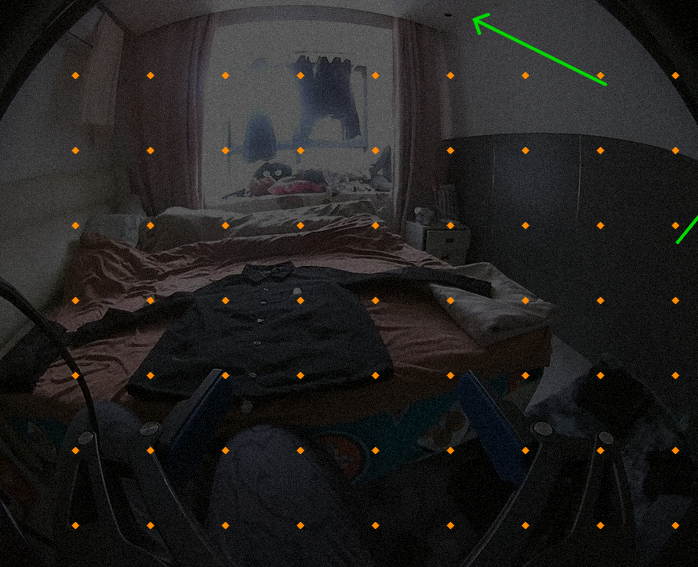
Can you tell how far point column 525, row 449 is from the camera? I'd say 6 centimeters.
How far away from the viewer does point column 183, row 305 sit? That's 59 centimeters.
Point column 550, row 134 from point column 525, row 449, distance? About 193 centimeters apart.
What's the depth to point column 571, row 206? 114 centimeters, roughly.
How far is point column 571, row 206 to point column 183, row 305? Just about 189 centimeters.
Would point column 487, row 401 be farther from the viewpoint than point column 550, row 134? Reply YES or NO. NO
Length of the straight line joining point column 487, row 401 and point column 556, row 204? Estimated: 181 centimeters.
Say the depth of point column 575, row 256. That's 118 centimeters.
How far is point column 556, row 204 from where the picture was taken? Maybe 125 centimeters.
